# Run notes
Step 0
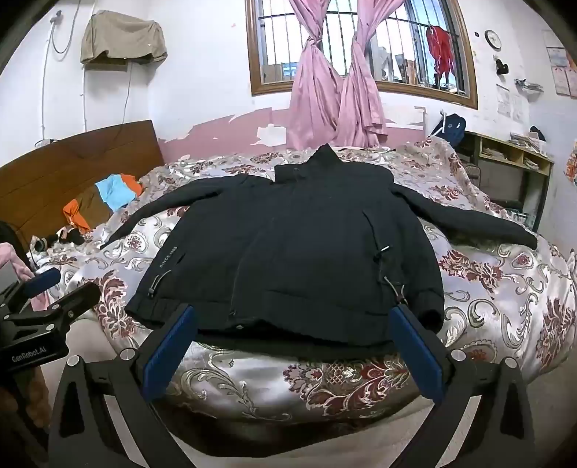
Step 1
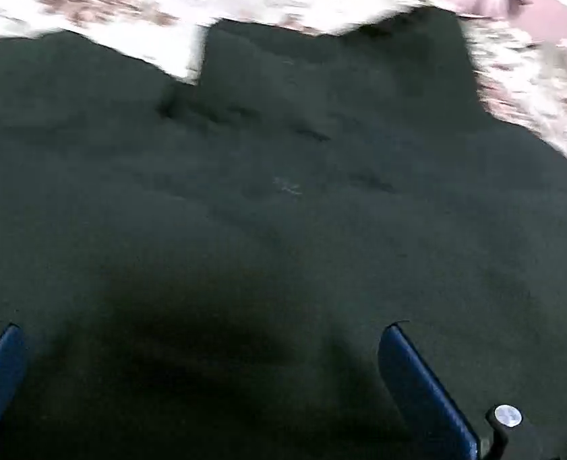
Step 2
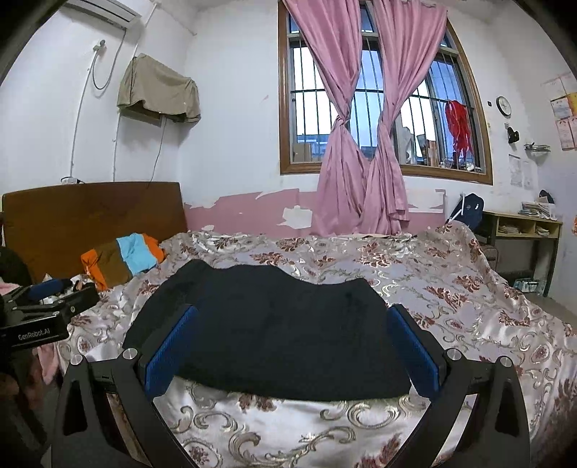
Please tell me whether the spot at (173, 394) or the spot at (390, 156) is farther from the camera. The spot at (390, 156)
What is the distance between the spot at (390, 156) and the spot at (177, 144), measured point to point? Roughly 67.7 inches
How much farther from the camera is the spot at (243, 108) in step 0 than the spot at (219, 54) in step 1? 43.8 inches
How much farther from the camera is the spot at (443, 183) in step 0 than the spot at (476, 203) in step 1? 24.7 inches
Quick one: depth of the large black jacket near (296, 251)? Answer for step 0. Roughly 11.8 inches
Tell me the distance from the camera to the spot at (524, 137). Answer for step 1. Roughly 10.8 inches
